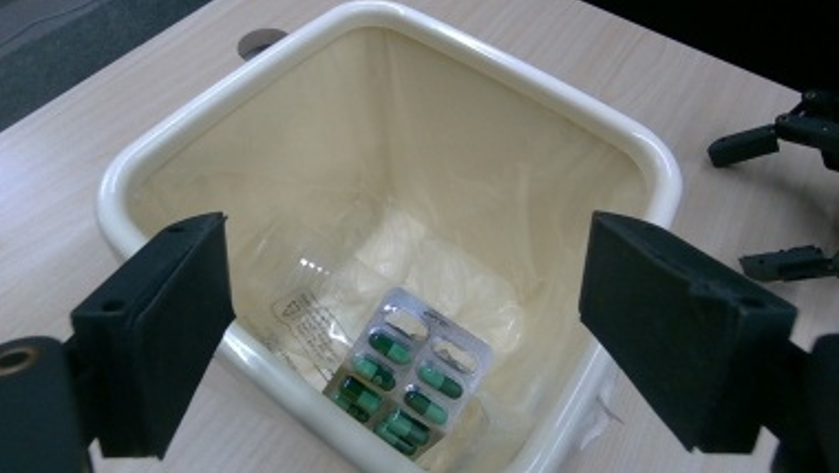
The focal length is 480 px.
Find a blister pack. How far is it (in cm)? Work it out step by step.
Location: (411, 372)
Edge pixels: (355, 339), (462, 410)
Apparent size = sqrt((462 - 355)**2 + (410 - 339)**2) = 128 px
Actual size ~ 5.3 cm
Depth = focal length * actual size / apparent size = 480 * 5.3 / 128 = 19.9 cm
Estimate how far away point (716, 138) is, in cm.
38.2
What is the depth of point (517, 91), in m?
0.198
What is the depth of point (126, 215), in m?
0.142
